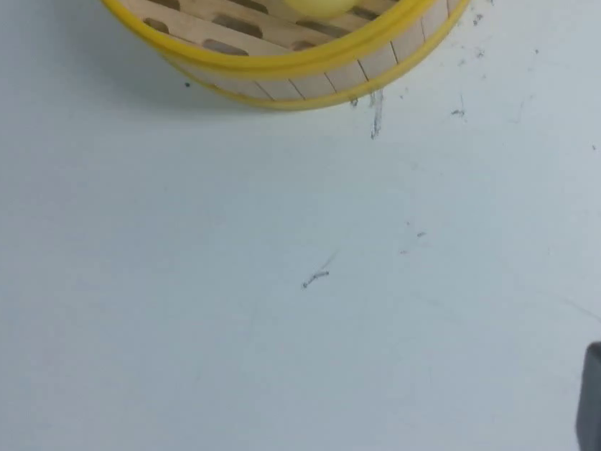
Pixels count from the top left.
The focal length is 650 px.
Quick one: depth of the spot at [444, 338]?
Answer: Looks like 34cm.
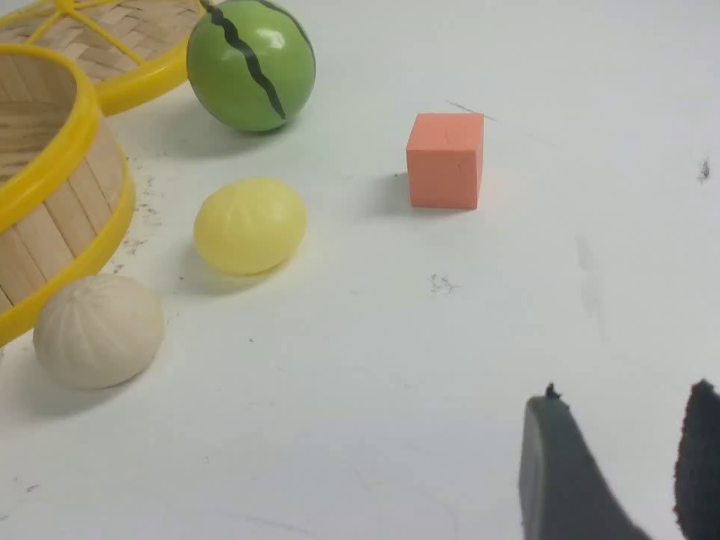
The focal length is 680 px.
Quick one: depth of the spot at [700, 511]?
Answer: Looks like 10cm.
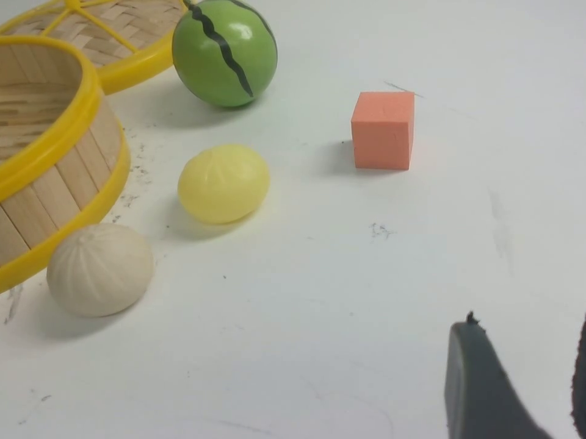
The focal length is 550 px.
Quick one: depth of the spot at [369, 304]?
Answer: Looks like 27cm.
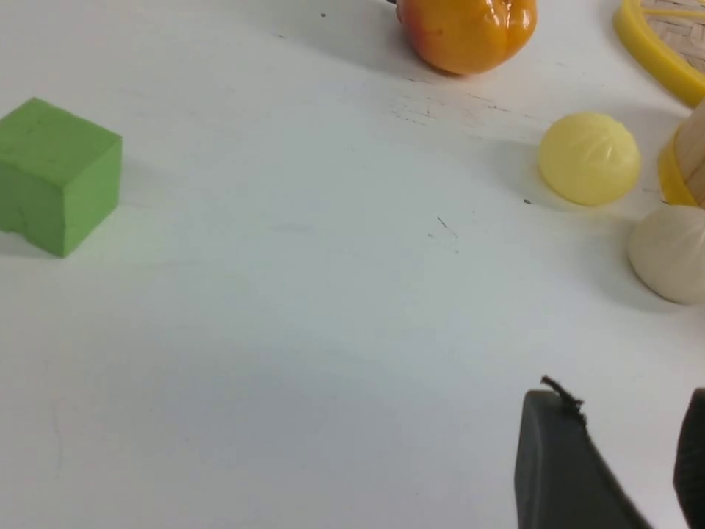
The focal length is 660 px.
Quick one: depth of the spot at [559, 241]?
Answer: Looks like 33cm.
